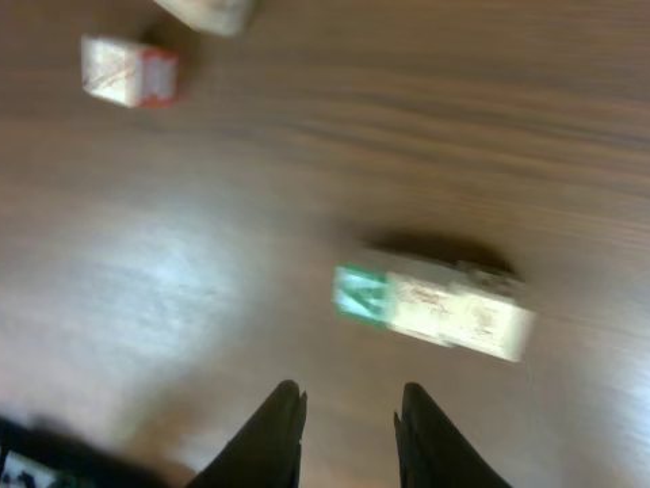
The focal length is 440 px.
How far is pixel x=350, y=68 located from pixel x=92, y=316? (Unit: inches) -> 11 inches
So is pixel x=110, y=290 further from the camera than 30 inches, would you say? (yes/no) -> no
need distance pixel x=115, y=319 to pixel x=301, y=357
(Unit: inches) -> 6 inches
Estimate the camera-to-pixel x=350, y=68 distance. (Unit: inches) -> 9 inches
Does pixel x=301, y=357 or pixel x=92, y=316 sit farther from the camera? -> pixel x=92, y=316
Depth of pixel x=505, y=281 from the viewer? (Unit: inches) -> 8 inches
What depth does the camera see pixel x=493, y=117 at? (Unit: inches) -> 8 inches
